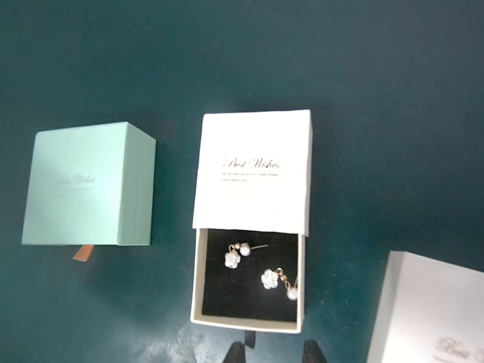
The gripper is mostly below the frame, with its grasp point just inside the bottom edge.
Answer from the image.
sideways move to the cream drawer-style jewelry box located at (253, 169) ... Left: 0.9 centimetres.
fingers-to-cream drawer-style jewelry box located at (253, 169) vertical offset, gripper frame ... Up: 3.5 centimetres.
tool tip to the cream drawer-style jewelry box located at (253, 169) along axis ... 11.2 centimetres.
